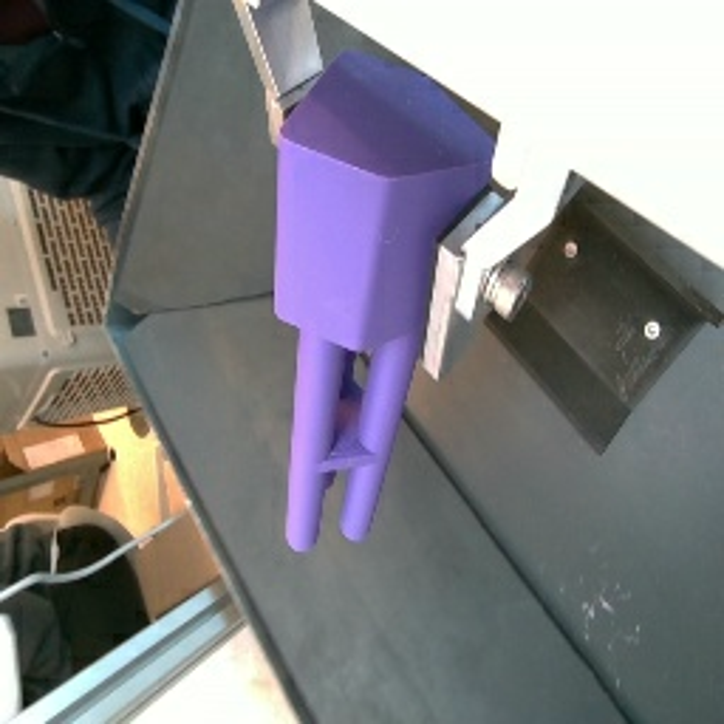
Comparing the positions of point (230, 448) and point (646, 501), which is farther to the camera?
point (230, 448)

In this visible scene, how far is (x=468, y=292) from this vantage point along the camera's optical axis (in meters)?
0.11

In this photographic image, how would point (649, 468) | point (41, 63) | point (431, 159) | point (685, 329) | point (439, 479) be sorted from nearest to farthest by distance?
point (431, 159) < point (685, 329) < point (649, 468) < point (439, 479) < point (41, 63)

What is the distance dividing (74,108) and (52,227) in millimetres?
425

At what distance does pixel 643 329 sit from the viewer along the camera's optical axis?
337mm

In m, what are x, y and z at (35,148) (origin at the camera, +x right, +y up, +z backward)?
(-0.459, 0.231, -0.629)

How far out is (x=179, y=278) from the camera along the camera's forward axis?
1.647ft

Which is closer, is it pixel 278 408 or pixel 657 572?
pixel 657 572

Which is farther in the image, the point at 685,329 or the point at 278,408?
the point at 278,408

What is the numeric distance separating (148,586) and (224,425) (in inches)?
18.40

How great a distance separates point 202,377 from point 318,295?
15.84 inches

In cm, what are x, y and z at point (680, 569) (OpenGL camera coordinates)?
(25.6, -12.3, -34.3)

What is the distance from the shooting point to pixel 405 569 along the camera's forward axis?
0.41 m

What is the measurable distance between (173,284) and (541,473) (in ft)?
1.36

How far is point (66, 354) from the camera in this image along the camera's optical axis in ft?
2.94

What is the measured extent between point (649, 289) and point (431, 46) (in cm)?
33.2

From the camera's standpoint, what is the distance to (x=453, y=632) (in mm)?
391

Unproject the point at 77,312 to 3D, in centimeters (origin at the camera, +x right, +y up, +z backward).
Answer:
(-58.9, 7.9, -93.5)

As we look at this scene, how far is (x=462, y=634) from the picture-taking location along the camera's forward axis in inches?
15.36

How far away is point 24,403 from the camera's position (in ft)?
3.14

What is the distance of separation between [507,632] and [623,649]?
0.09 metres

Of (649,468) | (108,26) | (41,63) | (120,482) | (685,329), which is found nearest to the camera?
(685,329)

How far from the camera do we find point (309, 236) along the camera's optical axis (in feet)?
0.37
